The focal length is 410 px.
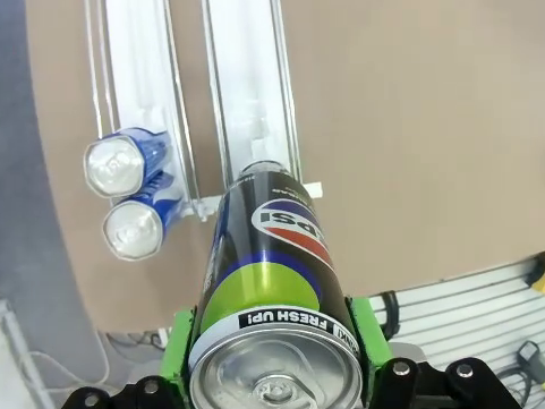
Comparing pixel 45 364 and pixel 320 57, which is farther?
pixel 45 364

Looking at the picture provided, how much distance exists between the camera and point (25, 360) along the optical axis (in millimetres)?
1480

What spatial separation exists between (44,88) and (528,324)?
0.929 metres

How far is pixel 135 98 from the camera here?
42.4cm

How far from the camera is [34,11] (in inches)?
15.56

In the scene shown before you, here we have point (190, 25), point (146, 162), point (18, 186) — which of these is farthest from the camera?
point (18, 186)

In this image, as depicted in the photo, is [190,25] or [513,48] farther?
[513,48]

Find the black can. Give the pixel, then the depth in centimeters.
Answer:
(275, 258), 14.4 centimeters

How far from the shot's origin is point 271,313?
11.8 centimetres

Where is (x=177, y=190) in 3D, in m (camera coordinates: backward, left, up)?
(-0.423, 0.100, 0.015)

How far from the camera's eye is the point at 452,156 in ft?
1.553

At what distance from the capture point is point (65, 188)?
1.469 feet

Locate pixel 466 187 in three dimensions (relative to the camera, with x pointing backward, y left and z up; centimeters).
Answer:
(-48.4, -24.8, 2.2)

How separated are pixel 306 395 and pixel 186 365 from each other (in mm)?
39

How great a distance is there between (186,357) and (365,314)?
6.2 cm

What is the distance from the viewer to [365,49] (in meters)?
0.437

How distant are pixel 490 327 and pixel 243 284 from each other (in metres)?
0.744

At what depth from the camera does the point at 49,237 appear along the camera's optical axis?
139.4 cm
